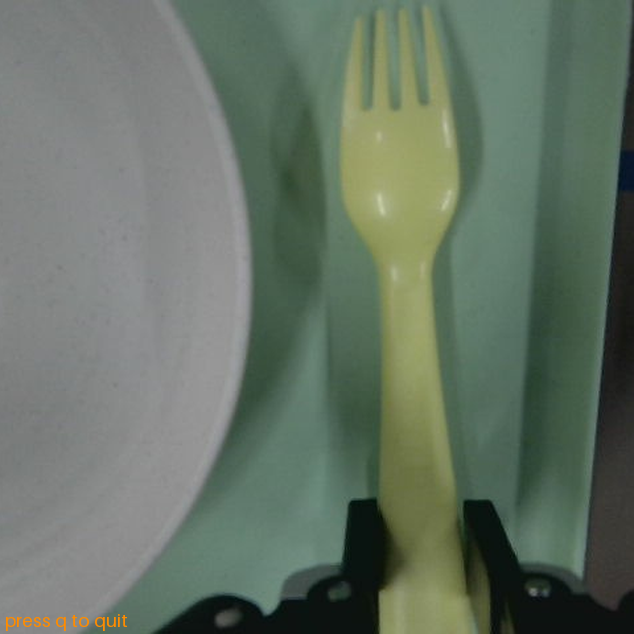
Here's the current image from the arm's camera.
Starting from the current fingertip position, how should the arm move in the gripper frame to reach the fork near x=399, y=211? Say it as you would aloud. Left one centimetre, up eight centimetres, back one centimetre.
